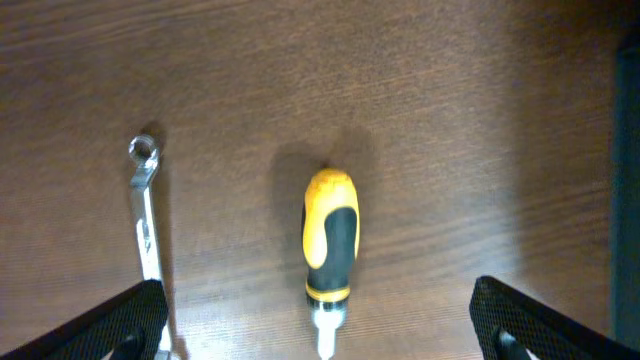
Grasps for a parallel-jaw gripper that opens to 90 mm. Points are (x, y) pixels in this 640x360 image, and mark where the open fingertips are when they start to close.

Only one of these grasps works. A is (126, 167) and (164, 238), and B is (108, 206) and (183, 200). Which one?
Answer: B

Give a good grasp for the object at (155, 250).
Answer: [[117, 204], [173, 207]]

